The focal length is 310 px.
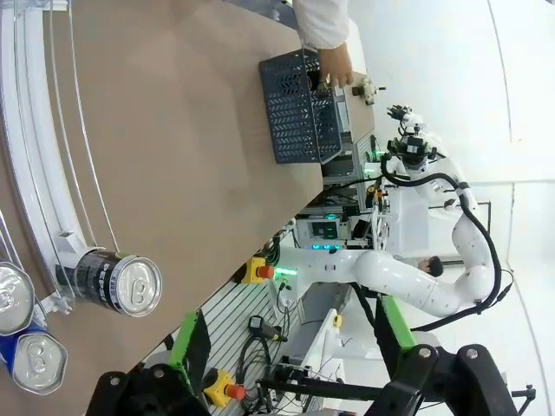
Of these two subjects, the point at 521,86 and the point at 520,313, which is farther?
the point at 521,86

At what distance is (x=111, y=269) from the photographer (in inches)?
9.55

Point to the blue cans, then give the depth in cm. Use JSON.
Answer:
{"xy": [39, 365], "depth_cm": 16.3}

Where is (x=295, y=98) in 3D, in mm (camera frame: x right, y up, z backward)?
(29, 311, -732)

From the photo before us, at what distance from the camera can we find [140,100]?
0.42 metres

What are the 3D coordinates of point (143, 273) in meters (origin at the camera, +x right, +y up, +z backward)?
(-0.128, -0.045, -0.264)

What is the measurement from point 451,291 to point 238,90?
2.595 feet

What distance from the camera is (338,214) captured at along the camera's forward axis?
117.58 inches

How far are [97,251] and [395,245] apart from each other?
3087mm

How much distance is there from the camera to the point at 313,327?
5.035ft

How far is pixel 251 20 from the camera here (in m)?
0.69

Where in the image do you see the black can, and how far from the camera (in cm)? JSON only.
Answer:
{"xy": [117, 281], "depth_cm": 23.7}

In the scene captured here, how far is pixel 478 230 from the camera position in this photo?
83.0cm

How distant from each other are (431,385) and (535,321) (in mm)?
3702

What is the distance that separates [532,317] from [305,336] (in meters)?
2.92

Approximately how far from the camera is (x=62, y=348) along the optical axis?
0.611 feet

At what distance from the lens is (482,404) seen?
0.232ft

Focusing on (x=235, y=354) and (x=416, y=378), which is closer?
(x=416, y=378)

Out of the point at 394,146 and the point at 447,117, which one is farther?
the point at 447,117
